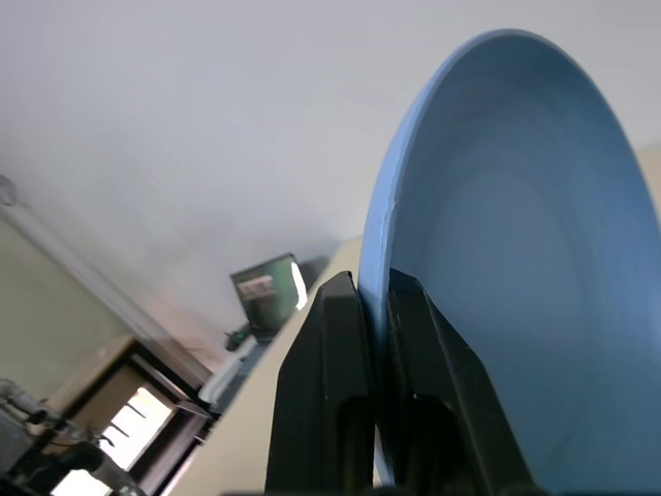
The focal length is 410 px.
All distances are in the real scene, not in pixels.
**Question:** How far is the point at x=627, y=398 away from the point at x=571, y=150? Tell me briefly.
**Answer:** About 4.1 inches, straight-line.

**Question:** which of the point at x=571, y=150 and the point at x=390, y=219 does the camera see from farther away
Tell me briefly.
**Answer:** Looks like the point at x=571, y=150.

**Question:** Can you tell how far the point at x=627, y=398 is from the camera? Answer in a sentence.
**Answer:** The point at x=627, y=398 sits about 6.6 inches away.

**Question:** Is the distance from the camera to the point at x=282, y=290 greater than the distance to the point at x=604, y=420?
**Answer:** Yes

